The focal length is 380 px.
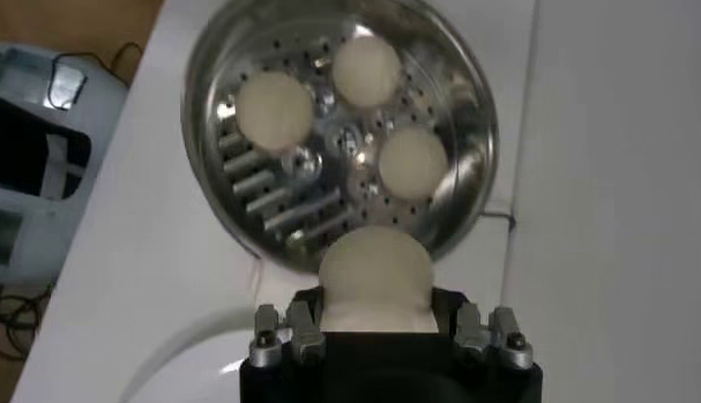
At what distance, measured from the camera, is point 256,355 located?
0.142 meters

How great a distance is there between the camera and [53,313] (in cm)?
44.0

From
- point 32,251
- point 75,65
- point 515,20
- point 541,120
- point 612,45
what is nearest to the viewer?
point 612,45

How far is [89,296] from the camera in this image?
45.1 cm

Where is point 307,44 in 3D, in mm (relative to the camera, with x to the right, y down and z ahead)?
(-47, -172, 418)

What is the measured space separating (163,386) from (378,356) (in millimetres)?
395

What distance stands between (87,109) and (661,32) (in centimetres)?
113.6

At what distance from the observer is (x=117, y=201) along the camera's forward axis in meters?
0.476

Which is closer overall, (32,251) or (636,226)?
(636,226)

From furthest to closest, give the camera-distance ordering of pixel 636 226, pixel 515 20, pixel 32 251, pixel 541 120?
pixel 32 251 > pixel 515 20 > pixel 541 120 > pixel 636 226

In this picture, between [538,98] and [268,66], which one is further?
[538,98]

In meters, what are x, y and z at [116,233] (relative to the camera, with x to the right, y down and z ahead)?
(-0.288, 0.040, 0.469)

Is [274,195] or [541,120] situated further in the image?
[541,120]

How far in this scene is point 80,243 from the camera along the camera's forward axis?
0.459 metres

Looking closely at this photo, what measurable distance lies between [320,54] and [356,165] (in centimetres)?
13.0

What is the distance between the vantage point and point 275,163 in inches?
15.14

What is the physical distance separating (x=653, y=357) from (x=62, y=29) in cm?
156.4

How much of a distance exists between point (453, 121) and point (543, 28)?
435 millimetres

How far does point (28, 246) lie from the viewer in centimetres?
86.1

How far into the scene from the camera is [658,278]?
0.382m

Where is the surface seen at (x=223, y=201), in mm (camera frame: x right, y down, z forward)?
(-112, 0, 337)

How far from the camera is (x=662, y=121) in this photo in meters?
0.420

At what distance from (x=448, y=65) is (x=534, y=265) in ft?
1.119
